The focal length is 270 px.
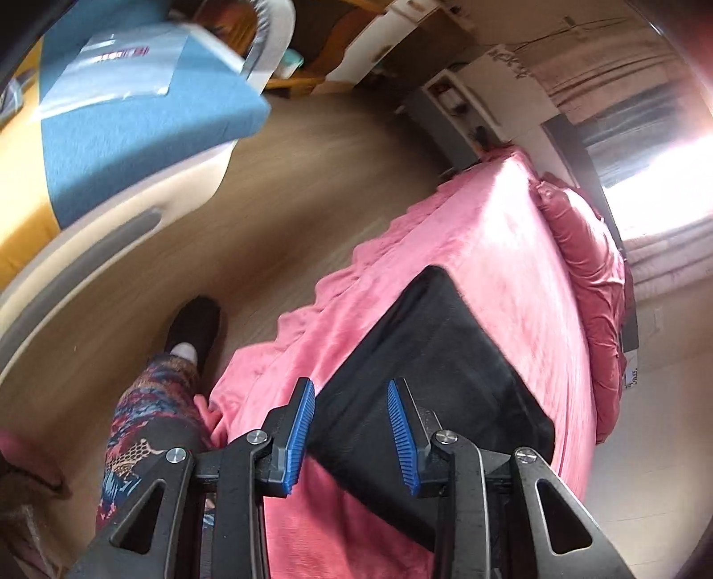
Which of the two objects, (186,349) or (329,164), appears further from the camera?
(329,164)

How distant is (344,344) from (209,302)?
418mm

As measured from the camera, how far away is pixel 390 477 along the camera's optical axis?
5.96 inches

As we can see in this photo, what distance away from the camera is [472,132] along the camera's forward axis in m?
1.260

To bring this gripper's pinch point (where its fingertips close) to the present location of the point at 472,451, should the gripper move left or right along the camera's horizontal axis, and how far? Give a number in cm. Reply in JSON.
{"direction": "right", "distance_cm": 3.5}

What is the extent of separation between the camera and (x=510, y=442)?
0.252m

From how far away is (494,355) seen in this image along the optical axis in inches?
9.85

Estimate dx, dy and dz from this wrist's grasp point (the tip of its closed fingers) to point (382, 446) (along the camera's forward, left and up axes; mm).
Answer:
(28, -20, -51)

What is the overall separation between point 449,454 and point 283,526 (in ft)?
0.393

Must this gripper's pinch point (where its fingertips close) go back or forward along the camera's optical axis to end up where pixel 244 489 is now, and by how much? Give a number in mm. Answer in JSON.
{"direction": "back", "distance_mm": 77}

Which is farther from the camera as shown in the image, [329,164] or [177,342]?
[329,164]

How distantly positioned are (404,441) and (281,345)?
29.3 cm

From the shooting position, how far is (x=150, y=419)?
0.150 m

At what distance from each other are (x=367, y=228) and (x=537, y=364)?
69.0cm

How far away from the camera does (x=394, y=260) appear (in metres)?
0.403

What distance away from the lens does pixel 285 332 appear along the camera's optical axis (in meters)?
0.436

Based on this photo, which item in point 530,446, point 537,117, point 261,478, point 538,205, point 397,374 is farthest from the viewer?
point 537,117

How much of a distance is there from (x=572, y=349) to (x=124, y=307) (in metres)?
1.173

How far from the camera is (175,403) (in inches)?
8.48

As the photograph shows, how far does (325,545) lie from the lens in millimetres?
119

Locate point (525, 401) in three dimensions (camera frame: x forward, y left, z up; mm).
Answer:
(273, -211, -109)

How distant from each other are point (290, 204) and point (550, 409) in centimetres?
82.2

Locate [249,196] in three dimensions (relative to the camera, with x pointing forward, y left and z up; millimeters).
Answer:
(673, 281, 316)

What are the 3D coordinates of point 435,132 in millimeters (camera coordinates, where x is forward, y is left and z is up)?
(1218, -455, 970)

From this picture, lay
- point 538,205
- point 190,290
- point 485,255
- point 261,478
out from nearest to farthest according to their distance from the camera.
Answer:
point 261,478 → point 485,255 → point 190,290 → point 538,205

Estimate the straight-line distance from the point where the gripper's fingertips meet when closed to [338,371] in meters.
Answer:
0.063
